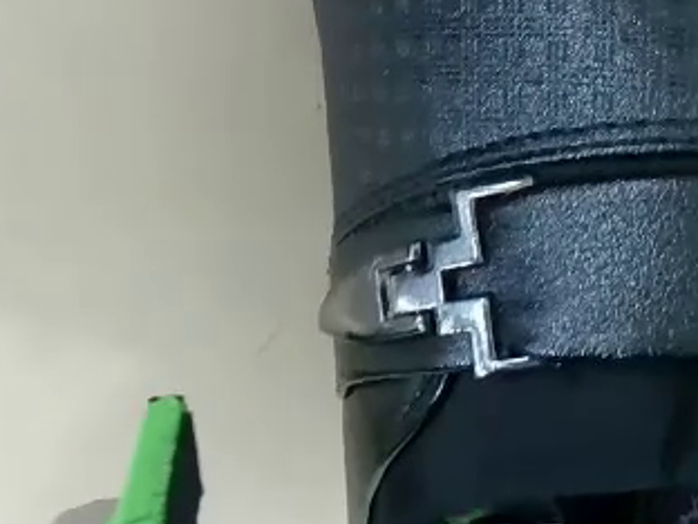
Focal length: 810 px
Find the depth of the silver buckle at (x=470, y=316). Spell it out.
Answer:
Ten centimetres.
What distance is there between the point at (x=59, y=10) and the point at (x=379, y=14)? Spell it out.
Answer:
Eight centimetres.
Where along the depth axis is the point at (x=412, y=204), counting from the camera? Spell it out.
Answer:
Ten centimetres.
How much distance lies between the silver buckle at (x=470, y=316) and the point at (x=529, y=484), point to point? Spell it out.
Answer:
Two centimetres.
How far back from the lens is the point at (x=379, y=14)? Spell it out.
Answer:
Eleven centimetres.
